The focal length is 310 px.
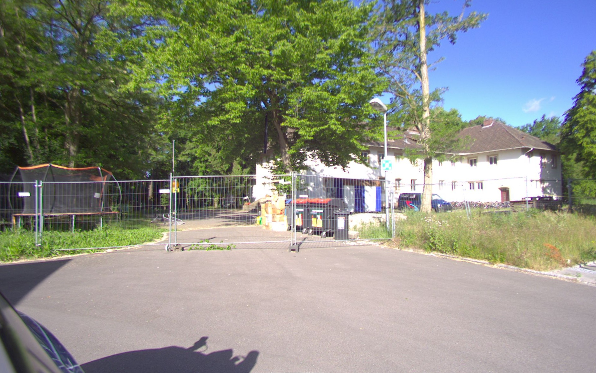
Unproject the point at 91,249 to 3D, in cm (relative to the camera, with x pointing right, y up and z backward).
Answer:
(-543, -168, -832)

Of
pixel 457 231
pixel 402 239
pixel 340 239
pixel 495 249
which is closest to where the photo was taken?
pixel 495 249

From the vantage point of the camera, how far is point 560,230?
8136 millimetres

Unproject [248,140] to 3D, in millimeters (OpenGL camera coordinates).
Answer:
(-2500, 2479, -17417)

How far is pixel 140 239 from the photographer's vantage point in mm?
11141

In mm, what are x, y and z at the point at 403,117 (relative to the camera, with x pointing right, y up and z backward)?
(6985, 4189, -19634)

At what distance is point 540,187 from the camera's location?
39.7 m

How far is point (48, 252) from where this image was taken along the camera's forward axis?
8.09 meters

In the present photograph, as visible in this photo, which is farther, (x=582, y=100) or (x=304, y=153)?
(x=582, y=100)

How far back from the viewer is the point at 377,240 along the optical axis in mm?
9554

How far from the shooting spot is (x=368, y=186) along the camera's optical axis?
74.0 feet

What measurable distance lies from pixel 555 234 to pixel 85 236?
46.0ft

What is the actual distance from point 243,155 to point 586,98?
44.0 metres

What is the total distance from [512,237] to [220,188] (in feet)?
118

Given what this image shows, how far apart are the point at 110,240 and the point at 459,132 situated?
17.1 metres

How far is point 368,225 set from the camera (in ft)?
41.0

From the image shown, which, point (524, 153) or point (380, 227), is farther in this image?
point (524, 153)

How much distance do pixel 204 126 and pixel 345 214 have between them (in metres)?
7.90

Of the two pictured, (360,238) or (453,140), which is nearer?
(360,238)

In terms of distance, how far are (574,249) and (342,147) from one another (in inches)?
435

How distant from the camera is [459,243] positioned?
7.73 meters

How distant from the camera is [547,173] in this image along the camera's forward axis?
40.6m

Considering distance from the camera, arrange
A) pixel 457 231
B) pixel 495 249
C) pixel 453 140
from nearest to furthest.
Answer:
pixel 495 249 < pixel 457 231 < pixel 453 140
